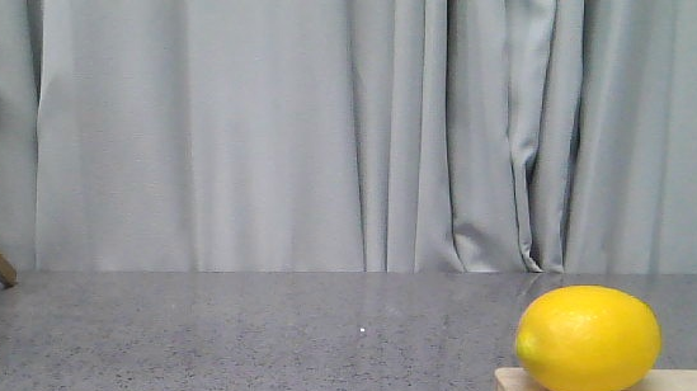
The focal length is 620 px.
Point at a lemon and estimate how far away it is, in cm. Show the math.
Pixel: (587, 339)
Endpoints: (516, 341), (660, 341)
Size in the image = 660 - 516 = 144 px
Actual size ≈ 7.8 cm
Distance = focal length · actual size / size in the image = 620 · 7.8 / 144 = 33.6 cm
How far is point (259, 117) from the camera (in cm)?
69.9
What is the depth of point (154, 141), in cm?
69.6
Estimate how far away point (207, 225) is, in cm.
73.1
